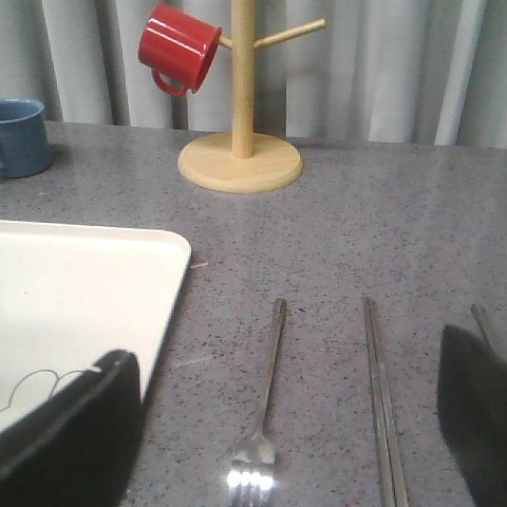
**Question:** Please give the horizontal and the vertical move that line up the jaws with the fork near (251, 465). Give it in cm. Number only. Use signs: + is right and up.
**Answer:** -2.2, -15.6

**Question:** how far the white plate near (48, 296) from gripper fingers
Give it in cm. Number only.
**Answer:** 34.8

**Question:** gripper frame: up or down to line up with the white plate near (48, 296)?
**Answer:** down

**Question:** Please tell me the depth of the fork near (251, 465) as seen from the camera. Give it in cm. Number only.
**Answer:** 30.1

